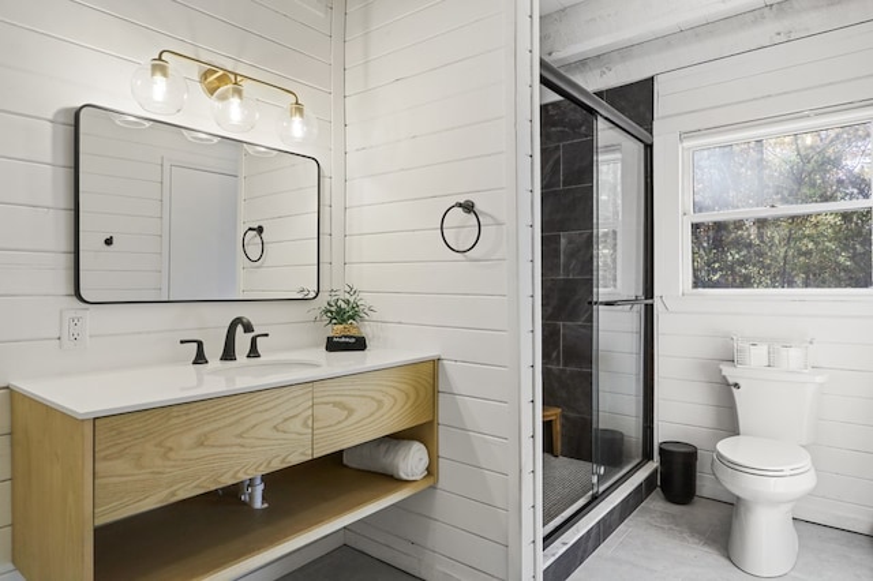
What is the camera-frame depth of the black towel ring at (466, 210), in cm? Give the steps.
Edges: (461, 200), (461, 255)
Actual size across the line of sight ≈ 19.6 cm
Size in the image = 255 - 200 = 55 px
Focal length ≈ 550 px
Distance = focal length × actual size / size in the image = 550 × 19.6 / 55 = 196.0 cm
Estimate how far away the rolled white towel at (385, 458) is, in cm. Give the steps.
Edges: (342, 452), (428, 463)
Actual size across the line of sight ≈ 32.4 cm
Size in the image = √((428 - 342)² + (463 - 452)²) = 87 px
Distance = focal length × actual size / size in the image = 550 × 32.4 / 87 = 204.8 cm
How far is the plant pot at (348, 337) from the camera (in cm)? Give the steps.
Edges: (325, 341), (366, 341)
Actual size across the line of sight ≈ 16.3 cm
Size in the image = 366 - 325 = 41 px
Distance = focal length × actual size / size in the image = 550 × 16.3 / 41 = 218.7 cm
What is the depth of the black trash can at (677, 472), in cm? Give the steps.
Edges: (677, 441), (677, 504)
Actual size across the line of sight ≈ 33.4 cm
Size in the image = 504 - 441 = 63 px
Distance = focal length × actual size / size in the image = 550 × 33.4 / 63 = 291.6 cm
